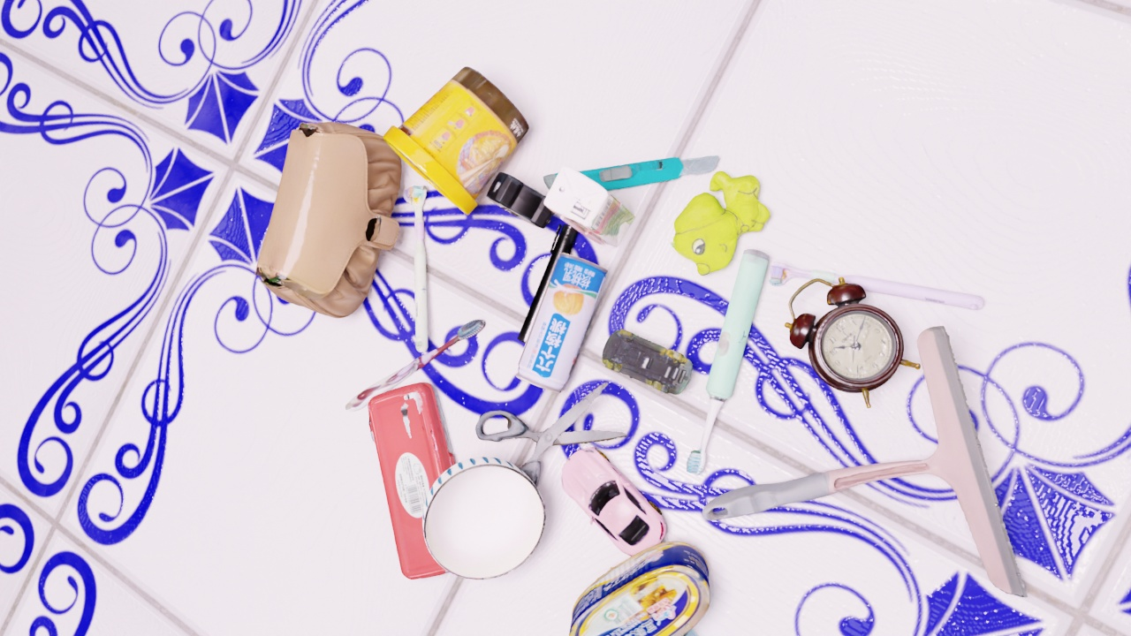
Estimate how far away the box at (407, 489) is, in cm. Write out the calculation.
Opposite edges: (401, 386), (442, 574)
Real size ≈ 20.4 cm
Apparent size = √((442 - 401)² + (574 - 386)²) = 192 px
Focal length ≈ 810 px
Distance = focal length · real size / apparent size = 810 · 20.4 / 192 = 86.1 cm
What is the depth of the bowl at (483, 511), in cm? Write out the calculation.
Opposite edges: (422, 517), (545, 517)
Real size ≈ 12.1 cm
Apparent size = 545 - 422 = 123 px
Distance = focal length · real size / apparent size = 810 · 12.1 / 123 = 79.7 cm
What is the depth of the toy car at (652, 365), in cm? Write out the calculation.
Opposite edges: (605, 343), (689, 380)
Real size ≈ 9.0 cm
Apparent size = √((689 - 605)² + (380 - 343)²) = 92 px
Distance = focal length · real size / apparent size = 810 · 9.0 / 92 = 79.2 cm
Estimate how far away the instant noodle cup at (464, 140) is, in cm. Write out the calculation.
Opposite edges: (500, 91), (424, 179)
Real size ≈ 12.2 cm
Apparent size = √((500 - 424)² + (179 - 91)²) = 116 px
Distance = focal length · real size / apparent size = 810 · 12.2 / 116 = 85.2 cm
